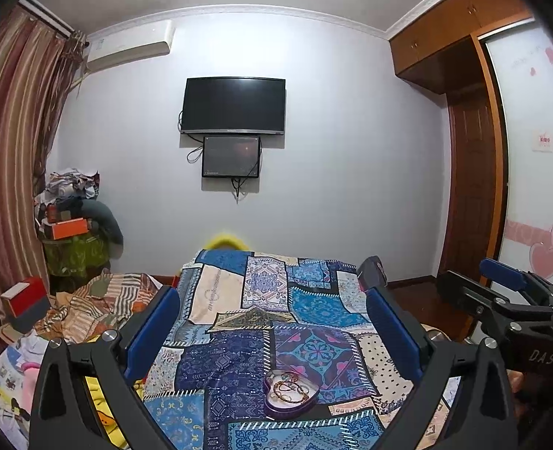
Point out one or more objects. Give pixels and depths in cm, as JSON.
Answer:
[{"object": "patchwork bedspread", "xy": [236, 358], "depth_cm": 39.9}, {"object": "heart-shaped jewelry tin", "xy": [290, 393], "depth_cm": 31.0}]

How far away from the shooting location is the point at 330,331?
524 mm

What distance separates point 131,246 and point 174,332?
54.79 inches

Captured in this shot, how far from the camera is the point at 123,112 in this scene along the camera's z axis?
1.346m

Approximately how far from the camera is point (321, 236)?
5.757 feet

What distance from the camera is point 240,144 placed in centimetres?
146.5

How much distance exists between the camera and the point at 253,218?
5.431 ft

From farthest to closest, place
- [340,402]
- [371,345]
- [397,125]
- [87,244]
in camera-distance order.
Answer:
[397,125]
[87,244]
[371,345]
[340,402]

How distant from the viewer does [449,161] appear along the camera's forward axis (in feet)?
5.759

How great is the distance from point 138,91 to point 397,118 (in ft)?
7.293

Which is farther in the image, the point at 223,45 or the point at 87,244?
the point at 223,45

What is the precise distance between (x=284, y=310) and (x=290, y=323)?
0.190 meters

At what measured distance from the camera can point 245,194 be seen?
1.613m

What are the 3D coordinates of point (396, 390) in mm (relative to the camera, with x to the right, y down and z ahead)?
(238, 325, 309)

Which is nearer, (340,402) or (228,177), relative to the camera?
(340,402)

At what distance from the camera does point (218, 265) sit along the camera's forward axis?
34.64 inches

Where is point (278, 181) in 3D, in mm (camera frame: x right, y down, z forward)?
(16, -316, 1626)

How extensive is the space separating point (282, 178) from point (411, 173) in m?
1.210
